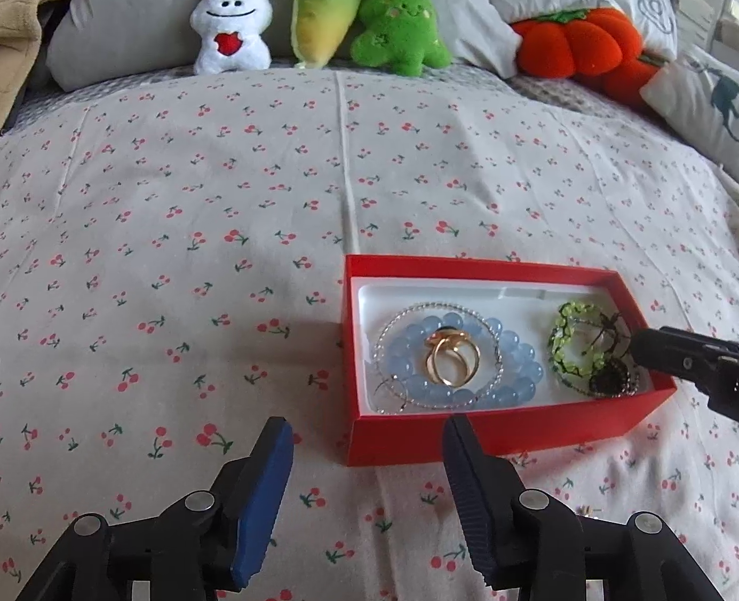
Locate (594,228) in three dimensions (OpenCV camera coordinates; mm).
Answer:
(230, -76, 350)

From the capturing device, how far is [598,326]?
0.213 meters

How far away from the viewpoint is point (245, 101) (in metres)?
0.371

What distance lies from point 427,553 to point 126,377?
0.614 feet

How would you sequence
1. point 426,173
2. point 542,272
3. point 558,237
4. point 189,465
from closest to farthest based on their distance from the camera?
point 189,465 < point 542,272 < point 558,237 < point 426,173

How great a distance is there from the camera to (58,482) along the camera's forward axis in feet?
0.472

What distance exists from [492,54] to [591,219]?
0.518 metres

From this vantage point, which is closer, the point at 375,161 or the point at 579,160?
the point at 375,161

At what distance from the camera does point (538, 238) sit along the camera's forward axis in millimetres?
307

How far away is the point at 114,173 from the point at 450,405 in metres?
0.373

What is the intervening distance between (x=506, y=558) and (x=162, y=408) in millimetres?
184

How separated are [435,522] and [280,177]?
297mm

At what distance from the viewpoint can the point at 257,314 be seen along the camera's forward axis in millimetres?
235

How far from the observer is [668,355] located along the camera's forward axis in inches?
5.49

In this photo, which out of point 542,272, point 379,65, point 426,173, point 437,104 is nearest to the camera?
point 542,272

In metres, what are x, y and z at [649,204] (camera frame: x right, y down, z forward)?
(0.359, -0.128, 0.401)

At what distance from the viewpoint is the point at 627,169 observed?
42.4 centimetres

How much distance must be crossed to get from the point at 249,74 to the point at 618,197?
46.9cm

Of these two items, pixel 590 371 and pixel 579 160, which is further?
pixel 579 160

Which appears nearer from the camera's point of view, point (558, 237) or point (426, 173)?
point (558, 237)

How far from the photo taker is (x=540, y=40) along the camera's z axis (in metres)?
0.638

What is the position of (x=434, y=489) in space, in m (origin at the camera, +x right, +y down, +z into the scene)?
(0.033, 0.095, 0.180)

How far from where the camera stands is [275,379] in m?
0.208
